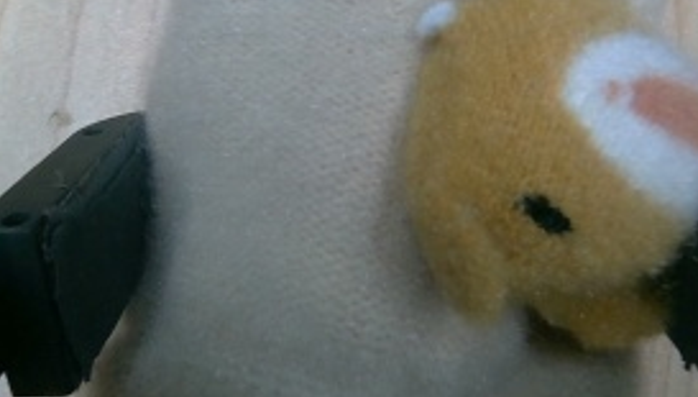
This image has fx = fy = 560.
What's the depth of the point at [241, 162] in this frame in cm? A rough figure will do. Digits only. 8
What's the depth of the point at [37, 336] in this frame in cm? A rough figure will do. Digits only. 7
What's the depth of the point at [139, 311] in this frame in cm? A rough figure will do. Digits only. 9
